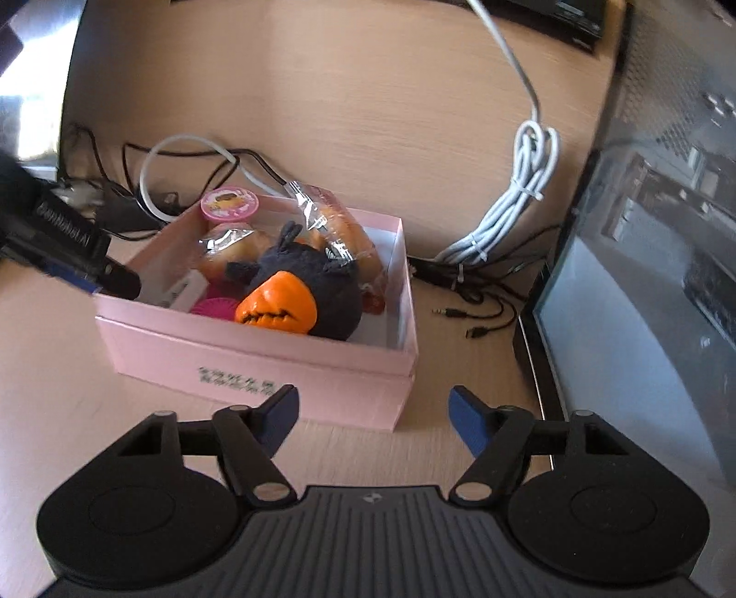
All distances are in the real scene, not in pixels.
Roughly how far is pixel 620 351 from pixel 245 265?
0.838 feet

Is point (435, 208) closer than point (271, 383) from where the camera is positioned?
No

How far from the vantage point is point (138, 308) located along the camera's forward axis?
6.42 inches

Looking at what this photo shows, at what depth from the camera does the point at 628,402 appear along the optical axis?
14.9cm

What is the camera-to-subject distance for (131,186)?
39.8cm

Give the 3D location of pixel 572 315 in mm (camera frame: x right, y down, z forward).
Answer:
(156, 2, 236)

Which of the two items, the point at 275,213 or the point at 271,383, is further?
the point at 275,213

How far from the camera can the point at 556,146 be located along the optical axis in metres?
0.240

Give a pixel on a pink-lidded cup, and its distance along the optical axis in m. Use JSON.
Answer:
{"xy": [230, 205], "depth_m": 0.290}

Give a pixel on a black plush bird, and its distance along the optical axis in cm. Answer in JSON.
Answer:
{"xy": [313, 281], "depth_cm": 22.0}

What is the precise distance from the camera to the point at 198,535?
0.136 ft

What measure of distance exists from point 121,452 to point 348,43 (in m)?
0.369

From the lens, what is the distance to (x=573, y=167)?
287 mm

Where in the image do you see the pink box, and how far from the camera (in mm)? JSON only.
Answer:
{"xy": [258, 364], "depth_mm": 181}

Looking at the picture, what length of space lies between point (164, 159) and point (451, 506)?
0.490m

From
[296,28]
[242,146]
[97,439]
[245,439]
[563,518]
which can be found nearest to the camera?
[563,518]

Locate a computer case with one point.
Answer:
(644, 276)

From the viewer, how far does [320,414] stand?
20.6 centimetres

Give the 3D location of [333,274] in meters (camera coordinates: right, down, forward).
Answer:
(-0.024, -0.025, 0.226)

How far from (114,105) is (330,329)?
1.567 feet

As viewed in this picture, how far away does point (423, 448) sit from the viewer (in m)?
0.210
